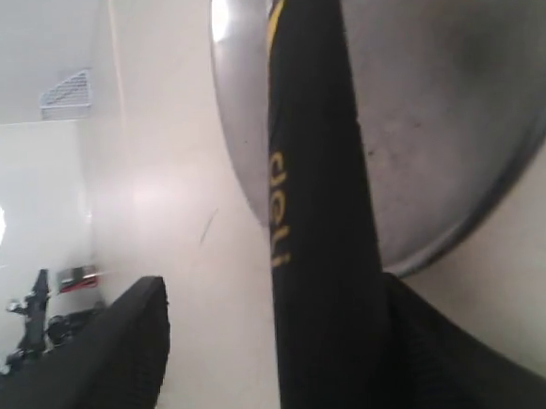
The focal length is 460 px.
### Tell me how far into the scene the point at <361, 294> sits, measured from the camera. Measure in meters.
0.088

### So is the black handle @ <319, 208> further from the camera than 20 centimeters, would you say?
No.

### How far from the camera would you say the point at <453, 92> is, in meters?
0.122

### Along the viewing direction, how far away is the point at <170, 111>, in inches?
17.1

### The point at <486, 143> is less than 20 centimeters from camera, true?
Yes.

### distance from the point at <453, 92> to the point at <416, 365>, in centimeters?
7.0

